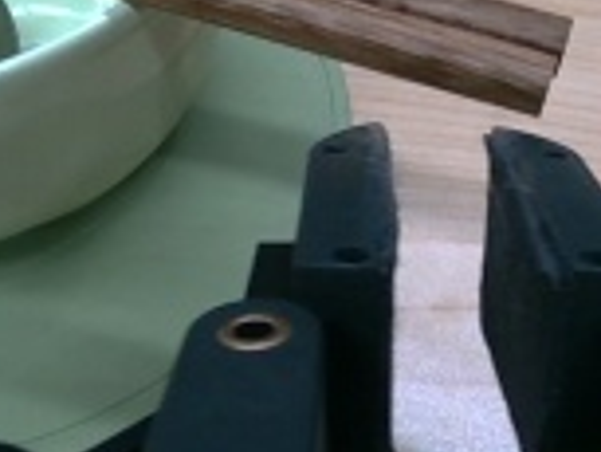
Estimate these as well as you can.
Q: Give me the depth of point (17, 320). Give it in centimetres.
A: Depth: 16.3 cm.
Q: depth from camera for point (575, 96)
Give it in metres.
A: It's roughly 0.201 m from the lens.
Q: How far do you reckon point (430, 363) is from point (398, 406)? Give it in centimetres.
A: My estimate is 1.1 cm.
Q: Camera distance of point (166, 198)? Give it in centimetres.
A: Roughly 17.8 cm from the viewpoint.
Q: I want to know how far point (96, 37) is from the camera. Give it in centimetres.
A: Estimated at 11.4 cm.
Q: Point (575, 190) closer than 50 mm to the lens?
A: Nope
